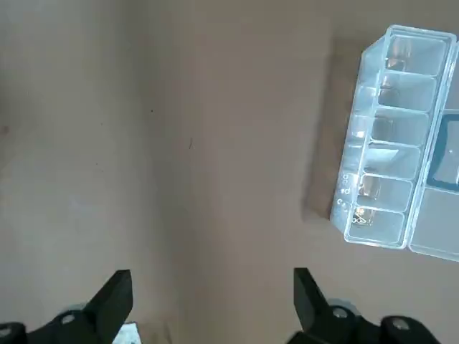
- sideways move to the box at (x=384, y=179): 28.6 centimetres right
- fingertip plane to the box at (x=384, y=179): 34.6 centimetres
